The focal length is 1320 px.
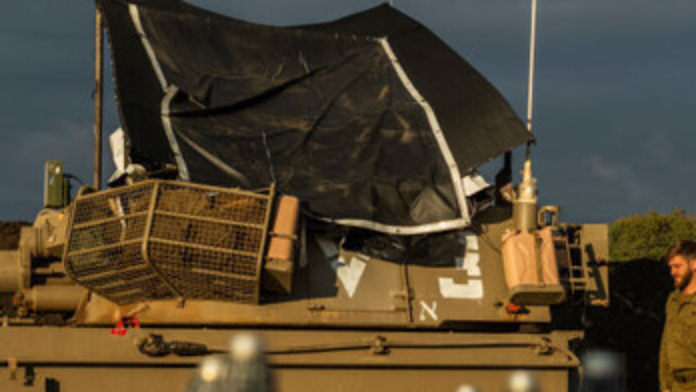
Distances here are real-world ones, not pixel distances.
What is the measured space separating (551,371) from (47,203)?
4282 mm

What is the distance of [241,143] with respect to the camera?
10542mm

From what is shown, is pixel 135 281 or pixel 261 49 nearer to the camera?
pixel 135 281

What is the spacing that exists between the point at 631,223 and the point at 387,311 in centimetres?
1955

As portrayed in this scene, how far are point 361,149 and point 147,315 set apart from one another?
2194 millimetres

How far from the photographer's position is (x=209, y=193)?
9.69 m

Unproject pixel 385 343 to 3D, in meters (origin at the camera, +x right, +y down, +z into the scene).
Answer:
(0.28, 1.13, 10.13)

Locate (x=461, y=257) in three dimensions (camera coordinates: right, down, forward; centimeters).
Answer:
(91, 49, 1059)

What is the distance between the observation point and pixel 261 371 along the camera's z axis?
6.07ft

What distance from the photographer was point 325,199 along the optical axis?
10256 millimetres

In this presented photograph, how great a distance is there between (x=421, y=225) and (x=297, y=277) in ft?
3.42

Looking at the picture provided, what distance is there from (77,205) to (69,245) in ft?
1.02

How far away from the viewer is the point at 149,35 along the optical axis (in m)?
11.0

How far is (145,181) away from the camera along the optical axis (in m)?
9.75

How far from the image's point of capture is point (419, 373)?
33.5 ft

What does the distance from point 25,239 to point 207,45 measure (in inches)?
87.1

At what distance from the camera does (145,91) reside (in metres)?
10.5

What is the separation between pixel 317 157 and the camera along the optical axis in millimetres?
10687

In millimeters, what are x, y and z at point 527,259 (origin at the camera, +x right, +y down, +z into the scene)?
(1383, 485, 10149)
